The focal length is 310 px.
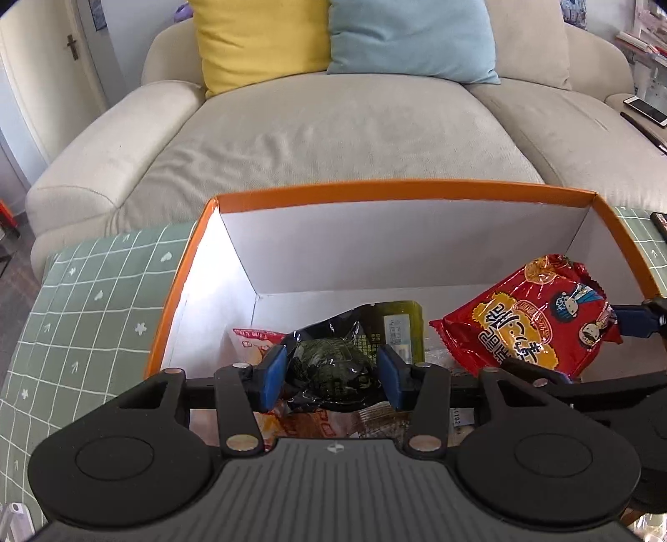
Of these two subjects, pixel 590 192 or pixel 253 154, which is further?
pixel 253 154

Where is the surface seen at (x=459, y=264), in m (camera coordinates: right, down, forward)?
(0.104, -0.012, 0.246)

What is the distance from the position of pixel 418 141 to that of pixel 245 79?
566 millimetres

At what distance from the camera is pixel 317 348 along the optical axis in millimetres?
151

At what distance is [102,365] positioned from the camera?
0.247 m

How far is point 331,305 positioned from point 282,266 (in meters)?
0.055

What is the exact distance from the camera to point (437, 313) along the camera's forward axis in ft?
0.839

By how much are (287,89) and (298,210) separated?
1.935 ft

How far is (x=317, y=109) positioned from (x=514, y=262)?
1.497 feet

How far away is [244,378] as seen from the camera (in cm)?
9.9

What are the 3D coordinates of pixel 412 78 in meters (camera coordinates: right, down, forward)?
(0.184, -0.481, 0.620)

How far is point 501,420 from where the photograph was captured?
6.2 centimetres

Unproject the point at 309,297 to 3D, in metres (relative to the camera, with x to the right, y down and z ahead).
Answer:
(-0.023, 0.016, 0.277)

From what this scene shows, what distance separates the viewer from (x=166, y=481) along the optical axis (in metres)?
0.043

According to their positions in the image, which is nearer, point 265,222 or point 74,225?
point 265,222

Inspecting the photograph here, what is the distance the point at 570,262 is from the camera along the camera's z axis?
0.542ft

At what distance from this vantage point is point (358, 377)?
14.0cm

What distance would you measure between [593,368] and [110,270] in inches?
21.18

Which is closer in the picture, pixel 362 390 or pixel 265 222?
pixel 362 390

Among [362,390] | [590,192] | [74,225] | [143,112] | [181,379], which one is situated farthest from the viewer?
[143,112]

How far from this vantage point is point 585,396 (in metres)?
0.080

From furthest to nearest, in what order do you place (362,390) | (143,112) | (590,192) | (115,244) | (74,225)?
(143,112) > (74,225) > (115,244) > (590,192) > (362,390)

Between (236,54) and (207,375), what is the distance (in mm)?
847
